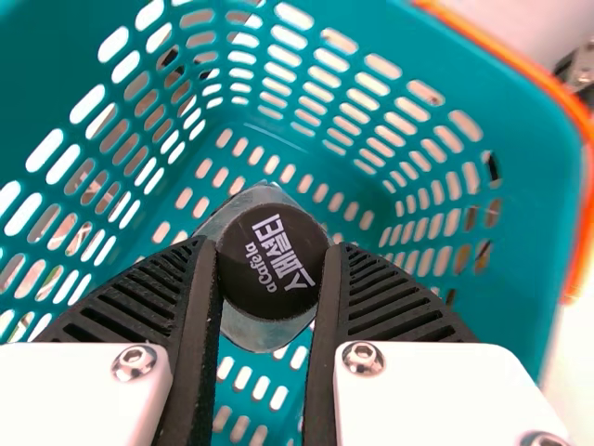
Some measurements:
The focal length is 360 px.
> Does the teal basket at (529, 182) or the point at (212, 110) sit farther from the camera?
the point at (212, 110)
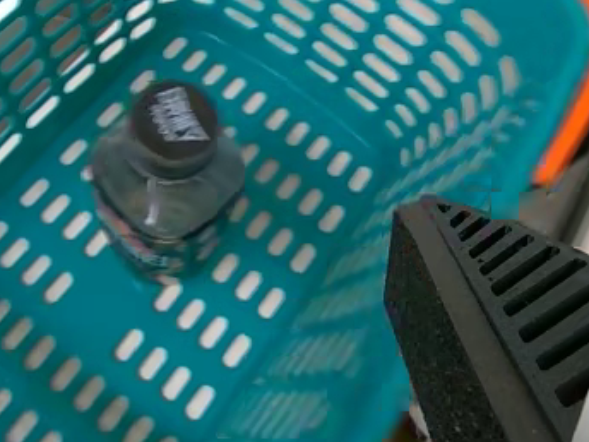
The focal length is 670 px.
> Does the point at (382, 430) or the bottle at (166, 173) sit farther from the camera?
the bottle at (166, 173)
